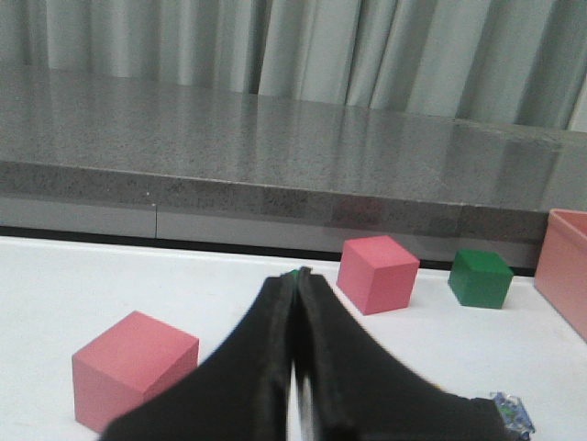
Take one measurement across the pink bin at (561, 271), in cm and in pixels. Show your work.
Actual span ≈ 12.3 cm
Opposite edges: (560, 209), (560, 313)
Span in pixels = 313 - 209 = 104 px
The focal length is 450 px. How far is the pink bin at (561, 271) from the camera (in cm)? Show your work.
Distance from the camera = focal length × actual span / span in pixels = 450 × 12.3 / 104 = 53.2 cm
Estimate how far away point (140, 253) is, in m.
0.545
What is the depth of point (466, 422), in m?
0.059
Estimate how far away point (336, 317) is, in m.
0.094
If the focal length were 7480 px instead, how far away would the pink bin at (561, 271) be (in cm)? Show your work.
Distance from the camera = focal length × actual span / span in pixels = 7480 × 12.3 / 104 = 884.7 cm
